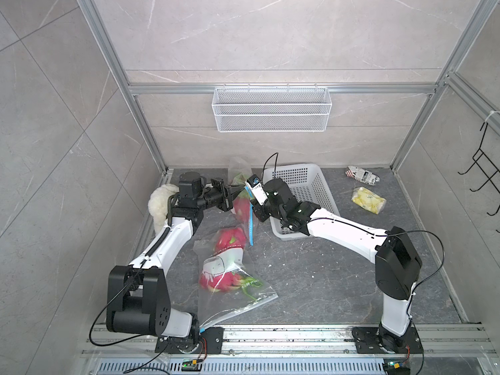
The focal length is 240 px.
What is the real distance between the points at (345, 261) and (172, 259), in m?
0.649
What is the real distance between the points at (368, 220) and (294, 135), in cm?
49.6
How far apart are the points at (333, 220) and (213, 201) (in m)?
0.355
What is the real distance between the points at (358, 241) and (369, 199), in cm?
59.4
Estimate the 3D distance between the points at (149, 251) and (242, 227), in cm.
46.8
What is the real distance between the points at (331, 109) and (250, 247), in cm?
60.2
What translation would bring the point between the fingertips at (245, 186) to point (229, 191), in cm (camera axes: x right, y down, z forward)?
-4.3, 1.7, -7.2
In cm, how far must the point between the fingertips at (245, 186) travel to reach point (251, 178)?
9.2
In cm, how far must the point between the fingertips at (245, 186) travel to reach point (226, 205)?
10.4
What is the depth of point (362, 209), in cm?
106.3
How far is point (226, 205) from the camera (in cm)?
75.1
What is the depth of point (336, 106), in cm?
100.3
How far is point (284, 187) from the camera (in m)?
0.646
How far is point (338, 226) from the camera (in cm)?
56.2
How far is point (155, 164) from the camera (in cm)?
121.7
